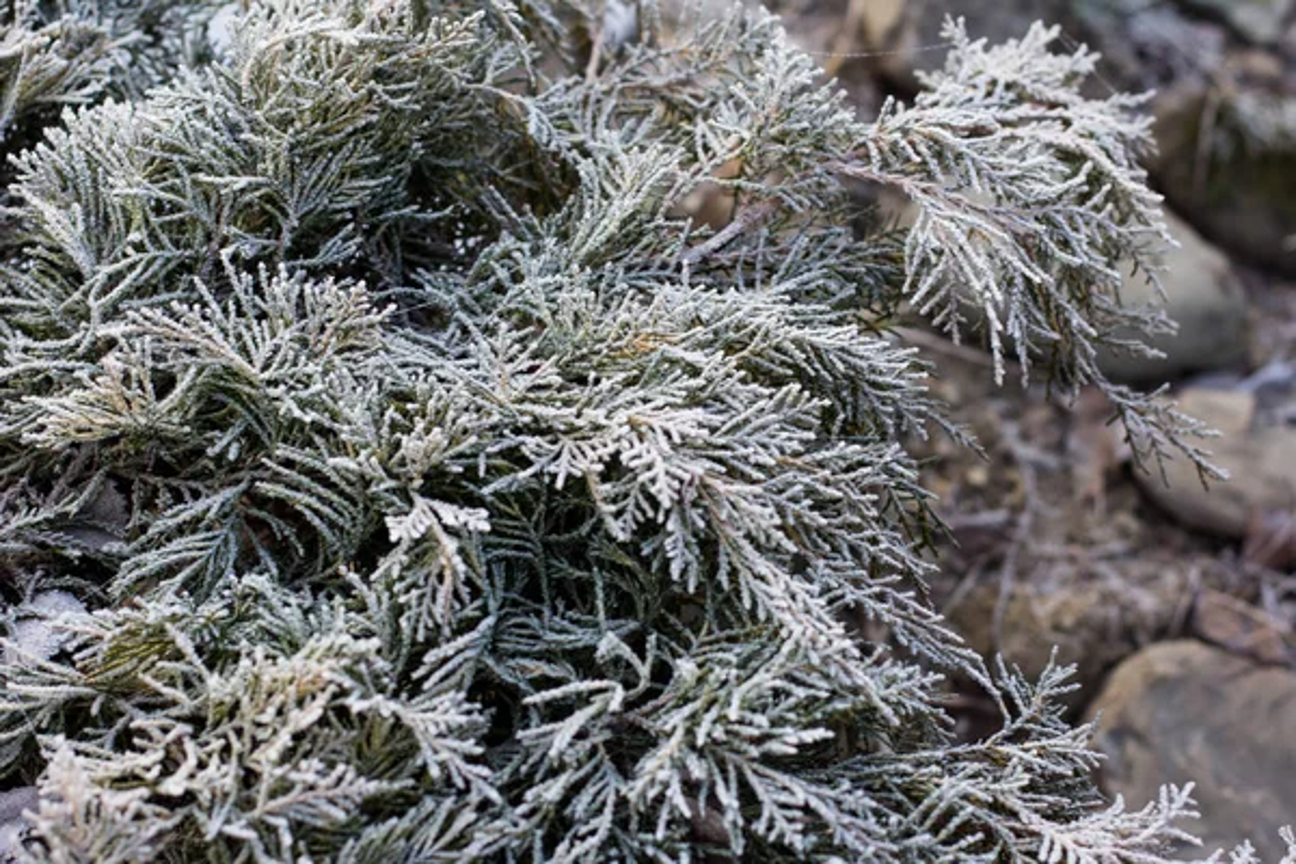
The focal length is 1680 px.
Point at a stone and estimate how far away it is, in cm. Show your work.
Position in the image: (1068, 623)
Opposite edges: (957, 631), (1189, 599)
Span in pixels = √((1189 − 957)² + (631 − 599)²) = 234 px
True span ≈ 13.0 cm
Depth = focal length × true span / span in pixels = 1680 × 13.0 / 234 = 93.3 cm
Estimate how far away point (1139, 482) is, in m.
1.009
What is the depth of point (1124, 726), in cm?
87.8
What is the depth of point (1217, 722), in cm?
88.1
